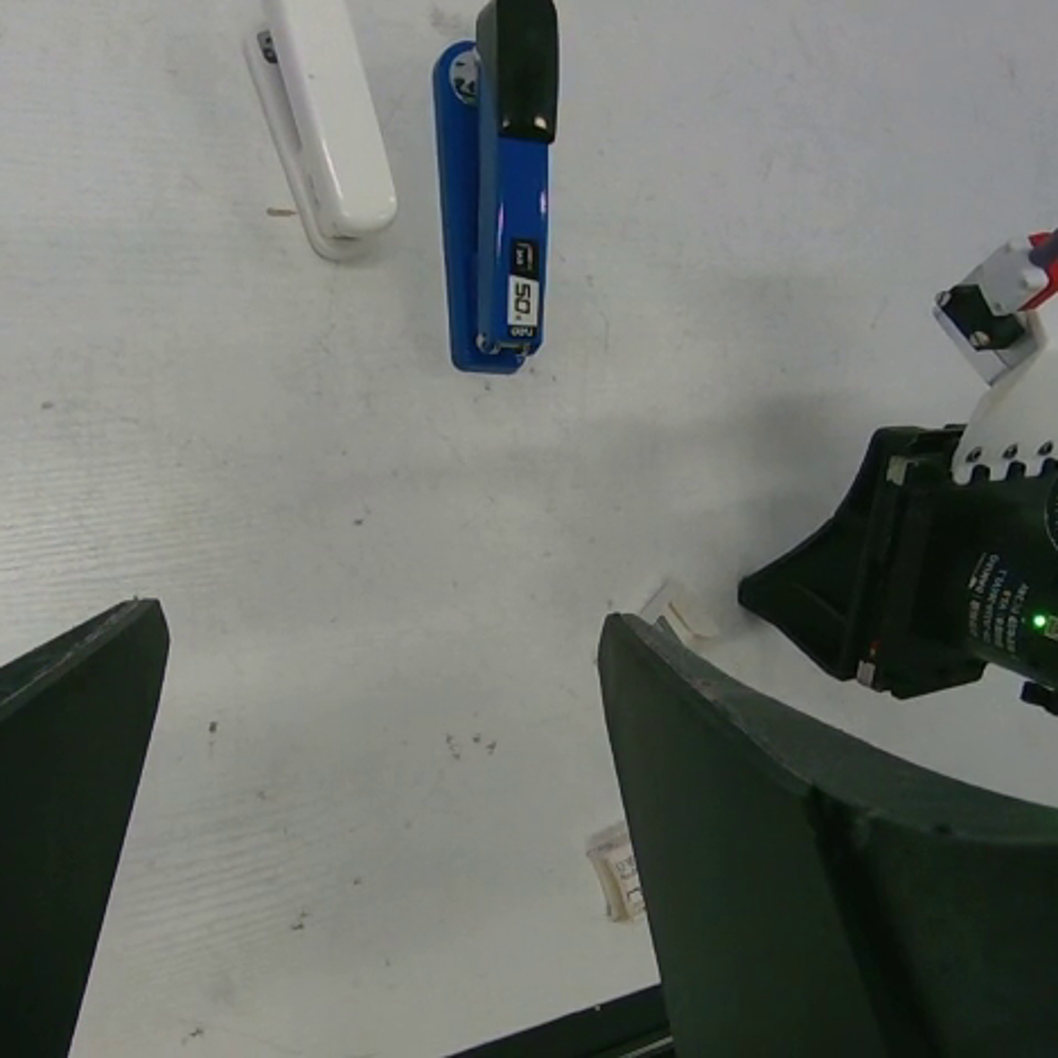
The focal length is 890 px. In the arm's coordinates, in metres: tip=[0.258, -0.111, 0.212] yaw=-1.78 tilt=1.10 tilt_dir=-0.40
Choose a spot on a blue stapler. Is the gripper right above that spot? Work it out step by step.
Blue stapler: pixel (495, 86)
Where the gripper would land: (212, 658)
Gap right in the image ~ 0.088 m
Gap up in the image ~ 0.221 m
Image right, in the arm's axes = (cos(yaw), sin(yaw)) = (cos(-1.78), sin(-1.78)) = (-0.208, -0.978)
Image up, in the arm's axes = (-sin(yaw), cos(yaw)) = (0.978, -0.208)
Move = gap right * image right + gap up * image up = 0.088 * (-0.208, -0.978) + 0.221 * (0.978, -0.208) = (0.198, -0.132) m
Target = tip + move = (0.258, -0.111) + (0.198, -0.132) = (0.456, -0.243) m
Length of the move = sqrt(0.198**2 + (-0.132)**2) = 0.238 m
Lined up (within 0.02 m)? 0.238 >= 0.02, so no
